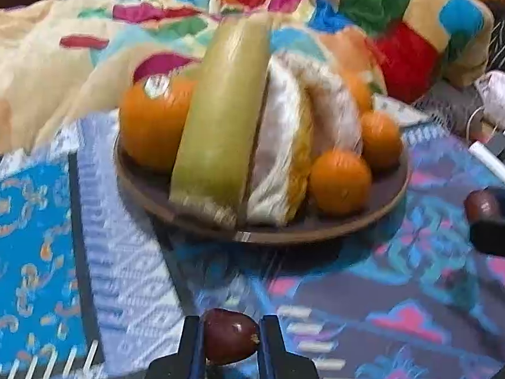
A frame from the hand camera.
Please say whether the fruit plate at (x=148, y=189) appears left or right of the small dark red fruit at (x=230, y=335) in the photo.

left

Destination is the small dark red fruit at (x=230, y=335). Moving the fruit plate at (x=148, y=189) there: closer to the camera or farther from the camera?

closer

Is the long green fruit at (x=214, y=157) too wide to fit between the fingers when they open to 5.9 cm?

no

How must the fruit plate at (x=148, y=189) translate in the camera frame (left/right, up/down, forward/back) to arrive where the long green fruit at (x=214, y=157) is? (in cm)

3.9 cm right, 0.8 cm up, 4.3 cm back

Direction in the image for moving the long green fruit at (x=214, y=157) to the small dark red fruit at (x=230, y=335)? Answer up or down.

down

